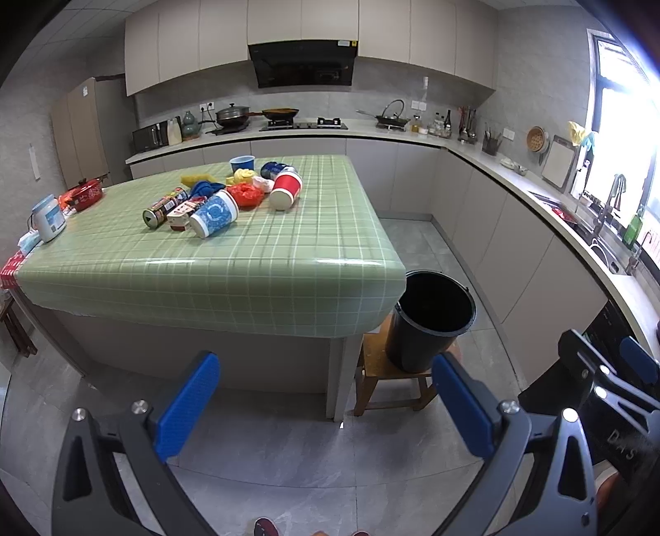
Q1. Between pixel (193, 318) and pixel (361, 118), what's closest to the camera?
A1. pixel (193, 318)

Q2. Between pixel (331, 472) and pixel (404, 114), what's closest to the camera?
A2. pixel (331, 472)

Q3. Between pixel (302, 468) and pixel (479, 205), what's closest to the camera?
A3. pixel (302, 468)

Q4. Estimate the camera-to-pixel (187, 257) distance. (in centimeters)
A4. 41.0 cm

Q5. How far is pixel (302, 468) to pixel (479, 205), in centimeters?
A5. 184.1 cm

